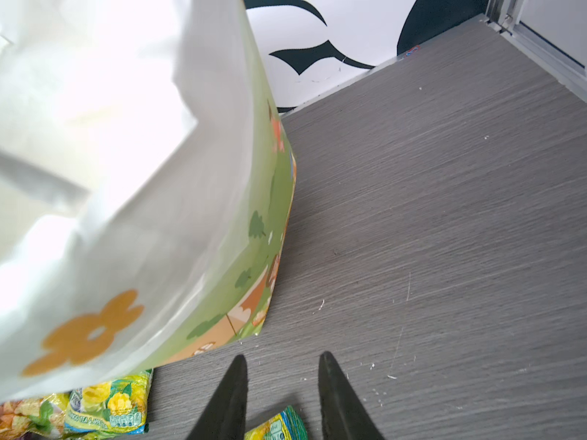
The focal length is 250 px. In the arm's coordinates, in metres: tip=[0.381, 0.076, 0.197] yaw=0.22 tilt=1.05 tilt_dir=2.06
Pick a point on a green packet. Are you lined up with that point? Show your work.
Green packet: at (285, 426)
Where the gripper would land if lowered straight down: (358, 370)
Error right in the picture ~ -0.069 m
Error up in the picture ~ -0.042 m
Picture right, in the arm's axes = (cos(yaw), sin(yaw)) = (cos(0.22), sin(0.22)) = (0.976, 0.218)
Picture up, in the arm's axes = (-sin(yaw), cos(yaw)) = (-0.218, 0.976)
Move = error right * picture right + error up * picture up = -0.069 * (0.976, 0.218) + (-0.042) * (-0.218, 0.976) = (-0.058, -0.056) m
New position = tip + move = (0.381, 0.076) + (-0.058, -0.056) = (0.323, 0.020) m
Distance to move = sqrt((-0.058)**2 + (-0.056)**2) = 0.081 m
Lined up (within 0.02 m)? 0.081 >= 0.02, so no
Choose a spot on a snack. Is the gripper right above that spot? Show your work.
Snack: at (106, 411)
Where the gripper would land if lowered straight down: (358, 370)
Error right in the picture ~ -0.290 m
Error up in the picture ~ -0.038 m
Picture right, in the arm's axes = (cos(yaw), sin(yaw)) = (cos(0.22), sin(0.22)) = (0.976, 0.218)
Picture up, in the arm's axes = (-sin(yaw), cos(yaw)) = (-0.218, 0.976)
Move = error right * picture right + error up * picture up = -0.290 * (0.976, 0.218) + (-0.038) * (-0.218, 0.976) = (-0.275, -0.100) m
New position = tip + move = (0.381, 0.076) + (-0.275, -0.100) = (0.106, -0.024) m
Distance to move = sqrt((-0.275)**2 + (-0.100)**2) = 0.293 m
Lined up (within 0.02 m)? 0.293 >= 0.02, so no
